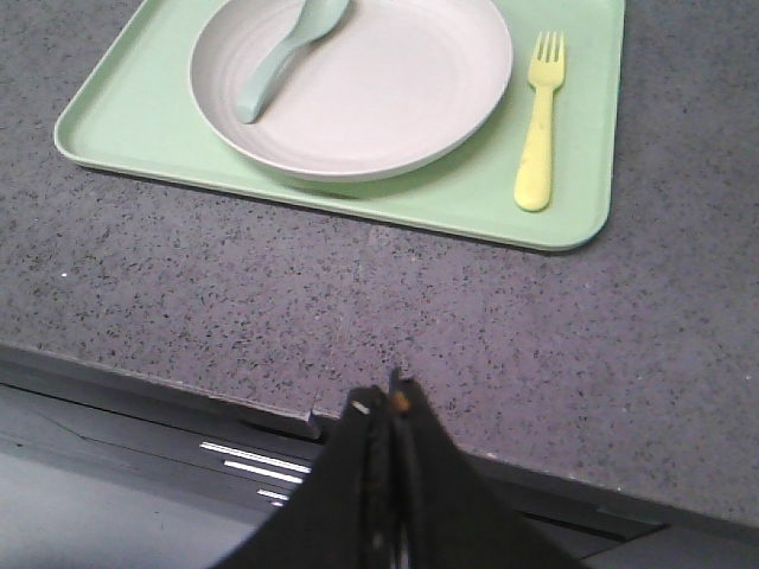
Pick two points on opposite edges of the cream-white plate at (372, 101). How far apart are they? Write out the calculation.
Actual size ~ 20.8 cm
Edge pixels: (192, 90), (503, 90)
Size in pixels = 503 - 192 = 311 px
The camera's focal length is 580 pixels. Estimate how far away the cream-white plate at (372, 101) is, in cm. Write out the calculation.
Distance = focal length * actual size / size in pixels = 580 * 20.8 / 311 = 38.8 cm
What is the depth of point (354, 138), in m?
0.405
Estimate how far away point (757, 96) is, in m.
0.407
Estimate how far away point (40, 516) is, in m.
1.139
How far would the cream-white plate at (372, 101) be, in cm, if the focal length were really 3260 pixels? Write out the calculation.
Distance = focal length * actual size / size in pixels = 3260 * 20.8 / 311 = 218.0 cm
